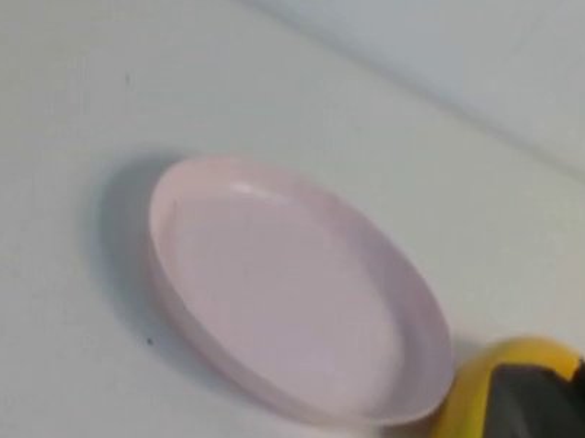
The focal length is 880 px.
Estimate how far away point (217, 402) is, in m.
0.379
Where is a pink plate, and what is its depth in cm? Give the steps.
Pixel: (296, 291)
Edge pixels: (151, 193), (441, 401)
Size in pixels = √((441 − 151)² + (401 − 193)²) = 357 px
Physical size ≈ 17.6 cm
Distance from the camera = focal length × physical size / size in pixels = 880 × 17.6 / 357 = 43.4 cm
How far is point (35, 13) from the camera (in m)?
0.551
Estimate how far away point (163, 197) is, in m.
0.448
